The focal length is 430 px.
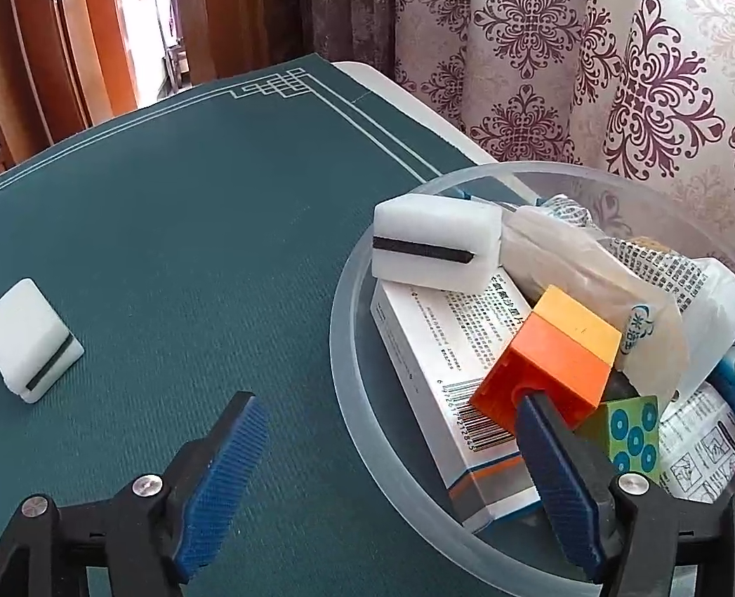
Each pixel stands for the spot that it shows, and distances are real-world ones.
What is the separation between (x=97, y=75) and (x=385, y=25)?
105.4 cm

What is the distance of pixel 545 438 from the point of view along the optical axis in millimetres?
89

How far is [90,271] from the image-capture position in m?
0.230

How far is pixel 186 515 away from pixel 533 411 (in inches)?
3.19

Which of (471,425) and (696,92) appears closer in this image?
(471,425)

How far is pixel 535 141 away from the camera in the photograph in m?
0.517

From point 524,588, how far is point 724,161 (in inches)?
12.08

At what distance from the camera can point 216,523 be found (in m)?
0.078

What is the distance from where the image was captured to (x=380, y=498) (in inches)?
5.84

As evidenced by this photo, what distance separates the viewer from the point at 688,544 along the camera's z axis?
0.054m

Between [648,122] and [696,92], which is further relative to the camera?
[648,122]

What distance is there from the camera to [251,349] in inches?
7.63

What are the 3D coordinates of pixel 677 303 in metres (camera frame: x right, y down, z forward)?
(0.117, 0.003, 0.134)

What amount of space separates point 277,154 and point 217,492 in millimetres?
268

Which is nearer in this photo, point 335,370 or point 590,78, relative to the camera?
point 335,370

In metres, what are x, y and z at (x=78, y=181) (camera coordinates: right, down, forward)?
(-0.248, -0.096, 0.300)

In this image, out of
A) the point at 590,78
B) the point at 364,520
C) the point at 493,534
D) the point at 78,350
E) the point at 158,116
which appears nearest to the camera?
the point at 493,534

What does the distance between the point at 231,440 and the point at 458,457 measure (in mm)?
67

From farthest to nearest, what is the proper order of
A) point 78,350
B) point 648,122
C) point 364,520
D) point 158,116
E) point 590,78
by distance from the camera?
point 158,116 > point 590,78 > point 648,122 > point 78,350 > point 364,520

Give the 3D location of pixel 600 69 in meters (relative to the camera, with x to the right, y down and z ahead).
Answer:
(0.211, -0.209, 0.314)

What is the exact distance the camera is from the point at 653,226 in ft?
0.693

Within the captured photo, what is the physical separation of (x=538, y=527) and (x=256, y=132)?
1.079ft

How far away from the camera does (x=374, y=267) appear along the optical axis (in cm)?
16.2
